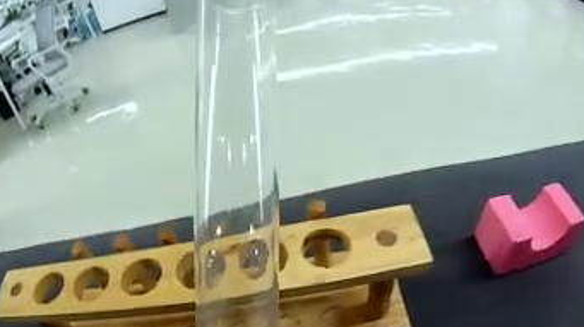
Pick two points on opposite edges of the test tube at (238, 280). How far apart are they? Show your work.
Real span ≈ 2.2 cm
Endpoints: (196, 281), (277, 280)
Span in pixels = √((277 - 196)² + (281 - 280)²) = 81 px
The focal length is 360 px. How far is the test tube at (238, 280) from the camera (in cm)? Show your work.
Depth = focal length × real span / span in pixels = 360 × 2.2 / 81 = 9.8 cm
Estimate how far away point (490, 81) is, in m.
1.926
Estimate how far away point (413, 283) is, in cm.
22.6
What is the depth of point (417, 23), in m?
2.736
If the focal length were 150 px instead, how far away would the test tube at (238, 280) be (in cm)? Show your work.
Depth = focal length × real span / span in pixels = 150 × 2.2 / 81 = 4.1 cm
